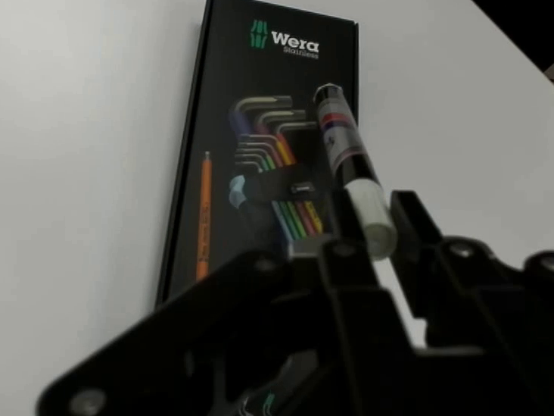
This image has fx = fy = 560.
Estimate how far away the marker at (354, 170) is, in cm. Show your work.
Real size: about 1.4 cm
Edges: (335, 179), (371, 164)
Apparent size = sqrt((371 - 335)^2 + (179 - 164)^2) = 39 px
Distance from the camera = focal length * real size / apparent size = 560 * 1.4 / 39 = 20.1 cm
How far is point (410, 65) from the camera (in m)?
0.390
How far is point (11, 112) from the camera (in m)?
0.307
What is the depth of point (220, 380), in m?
0.105
